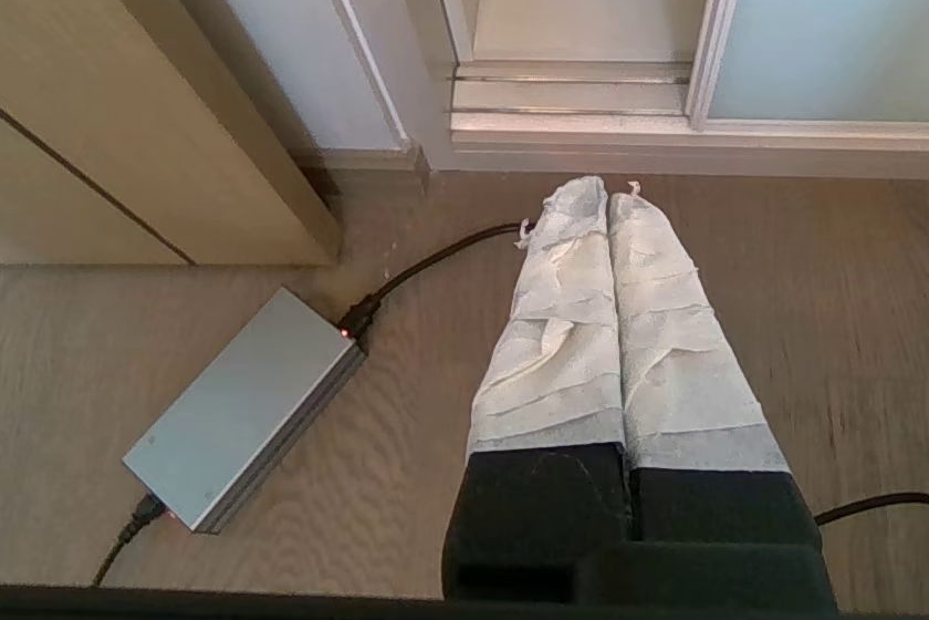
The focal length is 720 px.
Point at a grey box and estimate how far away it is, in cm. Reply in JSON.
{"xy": [204, 455], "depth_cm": 65.2}
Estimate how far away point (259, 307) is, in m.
0.77
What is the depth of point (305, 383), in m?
0.68
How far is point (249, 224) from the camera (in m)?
0.66
